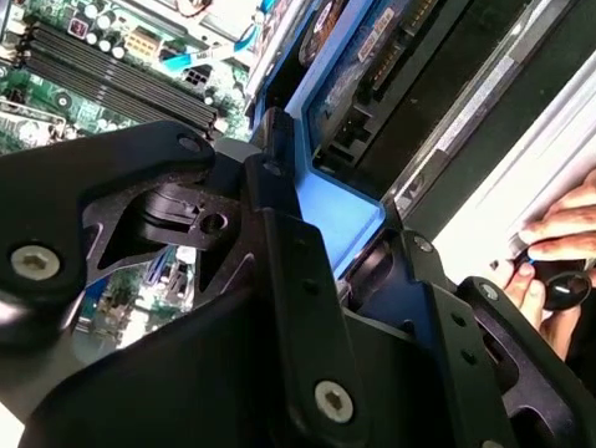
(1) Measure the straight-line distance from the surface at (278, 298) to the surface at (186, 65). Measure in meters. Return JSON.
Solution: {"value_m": 0.244}
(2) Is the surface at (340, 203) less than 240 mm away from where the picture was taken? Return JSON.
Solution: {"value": true}
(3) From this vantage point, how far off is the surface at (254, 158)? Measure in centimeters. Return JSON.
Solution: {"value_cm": 12.0}
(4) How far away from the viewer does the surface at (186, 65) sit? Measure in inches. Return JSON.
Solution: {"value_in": 11.3}
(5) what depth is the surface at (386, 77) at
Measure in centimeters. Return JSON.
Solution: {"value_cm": 12.9}
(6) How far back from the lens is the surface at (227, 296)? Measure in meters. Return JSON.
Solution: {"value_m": 0.083}
